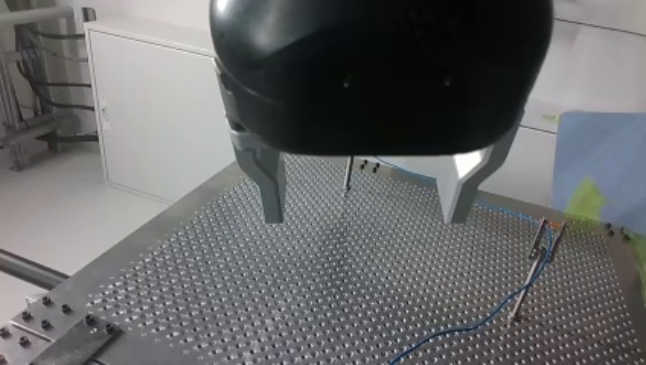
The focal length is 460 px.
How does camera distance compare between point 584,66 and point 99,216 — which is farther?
point 99,216

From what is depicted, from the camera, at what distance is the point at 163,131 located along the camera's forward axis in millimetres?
1879

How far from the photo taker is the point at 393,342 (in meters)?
0.606

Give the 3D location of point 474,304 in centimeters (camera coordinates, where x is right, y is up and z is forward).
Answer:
(21.9, -16.2, 69.4)

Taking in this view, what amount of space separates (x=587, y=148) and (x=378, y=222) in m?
0.749

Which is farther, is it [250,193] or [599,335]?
[250,193]

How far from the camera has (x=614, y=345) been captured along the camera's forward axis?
655mm

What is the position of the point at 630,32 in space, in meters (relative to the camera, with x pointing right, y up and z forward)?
(0.891, 0.487, 1.366)

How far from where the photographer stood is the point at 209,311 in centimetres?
61.3

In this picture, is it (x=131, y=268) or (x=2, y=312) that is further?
(x=2, y=312)

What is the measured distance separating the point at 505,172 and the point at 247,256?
100.6 cm

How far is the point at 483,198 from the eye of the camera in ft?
3.282

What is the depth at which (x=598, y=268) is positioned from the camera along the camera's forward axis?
82.1cm

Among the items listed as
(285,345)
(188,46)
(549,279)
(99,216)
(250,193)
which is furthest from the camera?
(99,216)

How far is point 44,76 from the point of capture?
6.985ft

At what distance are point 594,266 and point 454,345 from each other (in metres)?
0.378

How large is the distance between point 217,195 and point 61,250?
1178mm

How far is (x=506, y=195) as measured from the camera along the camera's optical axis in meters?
1.476

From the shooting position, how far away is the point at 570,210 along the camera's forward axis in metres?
0.999

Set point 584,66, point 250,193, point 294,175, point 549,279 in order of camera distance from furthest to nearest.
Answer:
point 584,66, point 294,175, point 250,193, point 549,279

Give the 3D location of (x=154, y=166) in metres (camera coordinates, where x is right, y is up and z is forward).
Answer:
(-0.741, 0.130, 1.981)

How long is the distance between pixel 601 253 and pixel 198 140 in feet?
4.746

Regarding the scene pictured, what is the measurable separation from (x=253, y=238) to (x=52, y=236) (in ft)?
4.559
